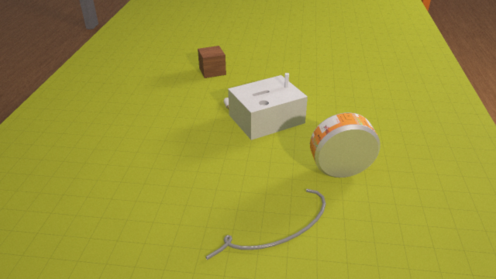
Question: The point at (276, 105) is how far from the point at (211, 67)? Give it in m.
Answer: 0.211 m.

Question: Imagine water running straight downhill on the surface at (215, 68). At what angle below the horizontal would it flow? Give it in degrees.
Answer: 90 deg.

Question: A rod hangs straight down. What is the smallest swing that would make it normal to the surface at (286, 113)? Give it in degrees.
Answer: 90 deg.

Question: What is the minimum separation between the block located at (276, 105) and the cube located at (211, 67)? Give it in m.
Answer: 0.127 m.

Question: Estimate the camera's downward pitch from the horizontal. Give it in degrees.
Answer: 36 deg.

